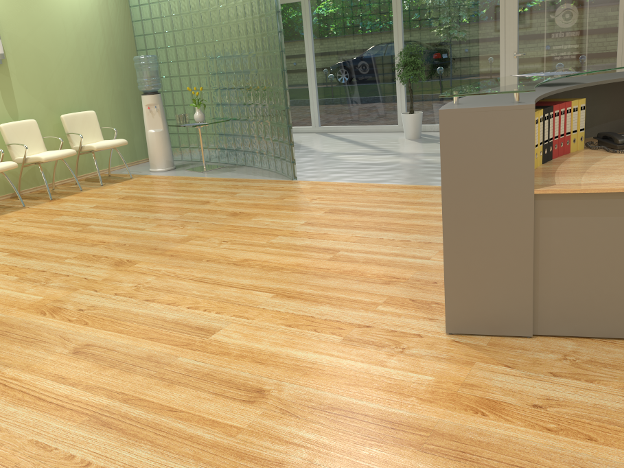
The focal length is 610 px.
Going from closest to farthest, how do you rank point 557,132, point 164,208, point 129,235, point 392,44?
1. point 557,132
2. point 129,235
3. point 164,208
4. point 392,44

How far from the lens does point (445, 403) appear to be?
2388mm

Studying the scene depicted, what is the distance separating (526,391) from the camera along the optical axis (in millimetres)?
2418

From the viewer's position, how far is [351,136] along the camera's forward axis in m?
9.78

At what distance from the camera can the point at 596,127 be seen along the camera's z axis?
3.74 metres

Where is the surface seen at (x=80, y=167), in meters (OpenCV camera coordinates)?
(-3.08, -0.88, 8.12)

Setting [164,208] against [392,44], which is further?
[392,44]

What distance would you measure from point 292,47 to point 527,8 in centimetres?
392

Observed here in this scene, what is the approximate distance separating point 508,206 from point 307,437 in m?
1.31

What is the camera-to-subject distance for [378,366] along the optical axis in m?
2.71

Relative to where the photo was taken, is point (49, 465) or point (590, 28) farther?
point (590, 28)

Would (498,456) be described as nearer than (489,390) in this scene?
Yes

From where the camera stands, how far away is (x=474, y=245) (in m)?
2.77

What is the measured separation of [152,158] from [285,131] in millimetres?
2282

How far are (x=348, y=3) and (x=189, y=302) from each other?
7442 mm

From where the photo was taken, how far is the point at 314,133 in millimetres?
10589

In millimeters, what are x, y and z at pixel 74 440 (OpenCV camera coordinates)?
(-918, 800, 2376)

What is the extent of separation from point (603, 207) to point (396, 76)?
24.4 feet

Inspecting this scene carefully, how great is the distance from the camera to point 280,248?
14.7 ft

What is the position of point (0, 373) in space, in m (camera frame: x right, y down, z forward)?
(-1.51, 0.68, 2.97)

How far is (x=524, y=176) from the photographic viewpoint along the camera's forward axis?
2.62m

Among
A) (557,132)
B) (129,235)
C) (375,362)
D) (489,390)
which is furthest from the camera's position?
(129,235)

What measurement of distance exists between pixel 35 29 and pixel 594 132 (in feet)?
21.5
